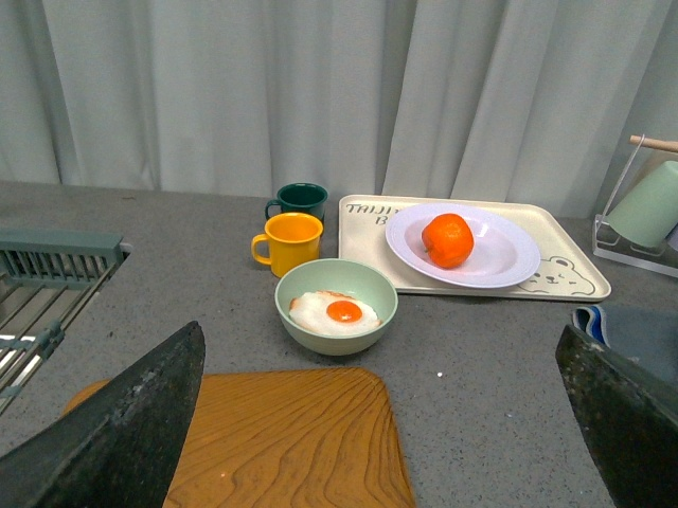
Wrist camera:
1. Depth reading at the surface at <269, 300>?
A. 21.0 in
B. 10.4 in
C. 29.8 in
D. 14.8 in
A
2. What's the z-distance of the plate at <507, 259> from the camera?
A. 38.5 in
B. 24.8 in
B
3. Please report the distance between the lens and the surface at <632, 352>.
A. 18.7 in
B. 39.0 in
A
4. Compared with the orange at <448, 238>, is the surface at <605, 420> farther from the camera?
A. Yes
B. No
B
